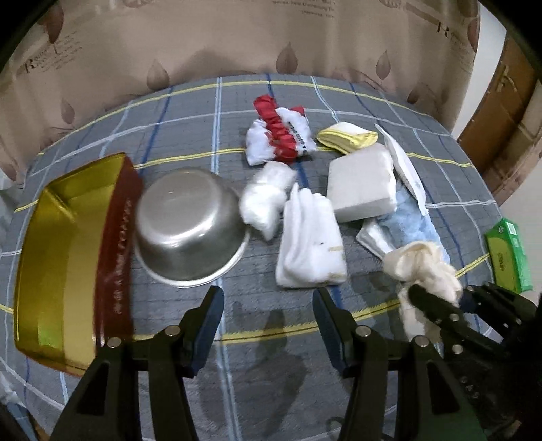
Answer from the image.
Question: Depth of the folded white towel located at (310, 241) from the viewer?
Answer: Around 161 mm.

Question: Which is further into the scene, the cream scrunchie located at (423, 268) or the upturned steel bowl located at (189, 224)?
Answer: The upturned steel bowl.

Question: In this image, which is closer: the yellow cloth located at (347, 138) or the white fluffy wad located at (266, 200)?
Answer: The white fluffy wad.

Question: I'd like to know which is nearer the camera: the point at (442, 204) or the point at (207, 235).
Answer: The point at (207, 235).

